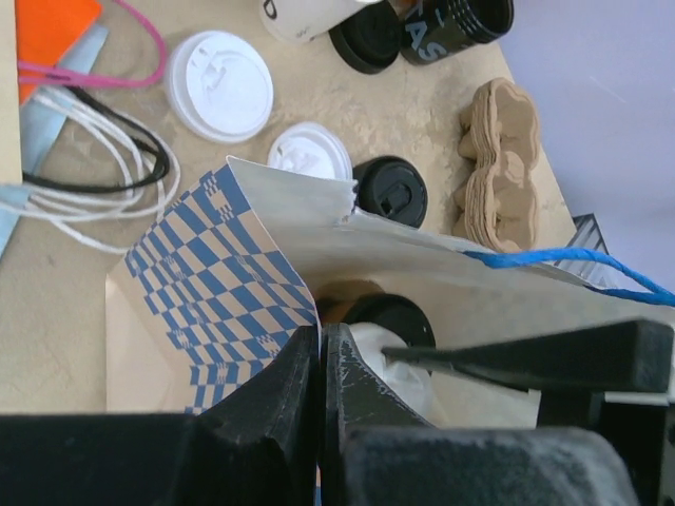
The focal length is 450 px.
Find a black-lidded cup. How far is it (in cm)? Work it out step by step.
Position in the image: (448, 25)
Edge pixels: (403, 32), (507, 32)
Size in the image = 507 - 403 = 104 px
True size ≈ 11.1 cm
Depth = focal length · true size / size in the image = 450 · 11.1 / 104 = 48.0 cm
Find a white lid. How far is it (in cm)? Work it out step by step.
Position in the image: (218, 81)
Edge pixels: (184, 123), (256, 51)
Size in the image = √((256 - 184)² + (123 - 51)²) = 102 px
True size ≈ 8.6 cm
Depth = focal length · true size / size in the image = 450 · 8.6 / 102 = 37.9 cm
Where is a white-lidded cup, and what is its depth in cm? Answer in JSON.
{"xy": [296, 25], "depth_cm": 40.6}
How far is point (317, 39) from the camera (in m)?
0.463
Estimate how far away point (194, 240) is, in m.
0.171
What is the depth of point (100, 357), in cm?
32.4
